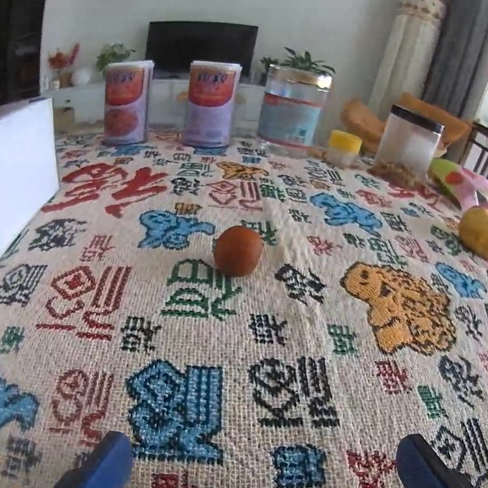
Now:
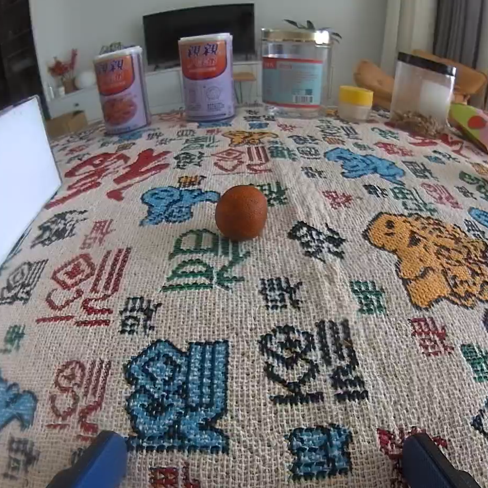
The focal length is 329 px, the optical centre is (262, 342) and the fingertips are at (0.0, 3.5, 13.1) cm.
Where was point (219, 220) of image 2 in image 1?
[217, 256]
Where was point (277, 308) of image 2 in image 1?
[265, 342]
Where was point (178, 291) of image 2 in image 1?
[177, 316]
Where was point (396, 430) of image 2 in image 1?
[362, 452]
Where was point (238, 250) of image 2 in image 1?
[230, 284]
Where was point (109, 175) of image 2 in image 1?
[107, 189]
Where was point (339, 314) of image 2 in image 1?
[318, 353]
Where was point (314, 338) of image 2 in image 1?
[296, 371]
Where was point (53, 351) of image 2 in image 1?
[55, 358]
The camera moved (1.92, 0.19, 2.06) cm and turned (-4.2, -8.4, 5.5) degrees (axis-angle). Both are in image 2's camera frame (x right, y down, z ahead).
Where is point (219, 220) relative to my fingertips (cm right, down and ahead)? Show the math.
Same point in image 1: (217, 256)
Lens distortion: small
Corrected for the turn = (217, 256) rotated by (4.2, 8.4, -5.5) degrees = (256, 233)
Parallax in x = 256 - 219 = 37 px
Pixels from centre = 256 - 262 = -6 px
Depth = (focal length * move right - pixels from centre * move ahead) / parallax = (329 * 1.92 - (-6) * 2.06) / 37 = (631.68 - (-12.36)) / 37 = 644.04 / 37 = 17.4 cm
Right of the camera ≈ -2.4 cm
Down from the camera ≈ -6.8 cm
Offset = (right, down, depth) - fingertips = (-2.4, -6.8, 17.4) - (0.0, 3.5, 13.1) = (-2.4, -10.3, 4.3) cm
Would closing now pinch that exact spot? no
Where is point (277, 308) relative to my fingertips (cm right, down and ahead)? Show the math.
Same point in image 1: (265, 342)
Lens distortion: small
Corrected for the turn = (265, 342) rotated by (4.2, 8.4, -5.5) degrees = (312, 315)
Parallax in x = 312 - 277 = 35 px
Pixels from centre = 312 - 262 = 50 px
Depth = (focal length * move right - pixels from centre * move ahead) / parallax = (329 * 1.92 - 50 * 2.06) / 35 = (631.68 - 103) / 35 = 528.68 / 35 = 15.1 cm
Right of the camera = (x - centre x) * depth / focal length = (277 - 262) * 15.1 / 329 = 0.7 cm
Down from the camera = (y - centre y) * depth / focal length = (308 - 342) * 15.1 / 329 = -1.6 cm
Offset = (right, down, depth) - fingertips = (0.7, -1.6, 15.1) - (0.0, 3.5, 13.1) = (0.7, -5.1, 2.0) cm
Would closing now pinch that exact spot? no
